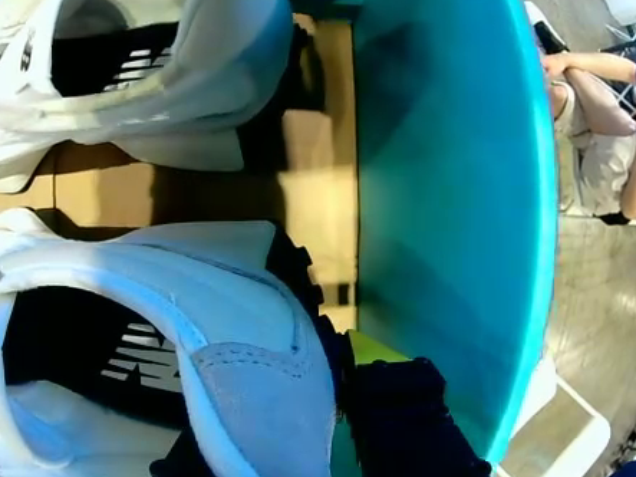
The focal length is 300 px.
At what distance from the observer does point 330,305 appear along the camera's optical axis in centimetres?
19.5

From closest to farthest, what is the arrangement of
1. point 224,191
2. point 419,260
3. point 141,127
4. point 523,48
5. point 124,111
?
point 523,48, point 124,111, point 141,127, point 419,260, point 224,191

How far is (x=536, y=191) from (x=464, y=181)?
3.1 cm

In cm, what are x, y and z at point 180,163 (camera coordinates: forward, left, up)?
(15.8, 7.9, 4.2)

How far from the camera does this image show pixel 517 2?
5.5 cm

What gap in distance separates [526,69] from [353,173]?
134mm

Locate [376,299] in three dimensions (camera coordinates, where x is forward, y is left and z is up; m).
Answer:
(0.171, -0.034, -0.035)

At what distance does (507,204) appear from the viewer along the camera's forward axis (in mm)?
74

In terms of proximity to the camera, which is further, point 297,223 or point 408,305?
point 297,223

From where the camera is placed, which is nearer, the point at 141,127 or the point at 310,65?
the point at 141,127

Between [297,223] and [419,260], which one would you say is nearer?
[419,260]

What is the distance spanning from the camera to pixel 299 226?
7.29 inches

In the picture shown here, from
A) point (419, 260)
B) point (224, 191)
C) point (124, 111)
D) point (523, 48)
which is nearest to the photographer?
point (523, 48)

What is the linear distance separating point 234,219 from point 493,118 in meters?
0.147

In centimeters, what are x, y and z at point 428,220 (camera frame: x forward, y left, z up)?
(11.7, -4.5, 0.7)

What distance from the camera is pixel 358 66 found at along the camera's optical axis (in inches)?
6.87

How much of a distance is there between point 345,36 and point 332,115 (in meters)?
0.062

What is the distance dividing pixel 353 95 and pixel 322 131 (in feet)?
0.111

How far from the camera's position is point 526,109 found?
62 millimetres

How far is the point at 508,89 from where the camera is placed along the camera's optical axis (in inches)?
2.61

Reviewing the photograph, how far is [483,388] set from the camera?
0.082 meters

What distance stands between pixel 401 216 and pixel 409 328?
0.053 meters

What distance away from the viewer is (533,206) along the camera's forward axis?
6.5cm
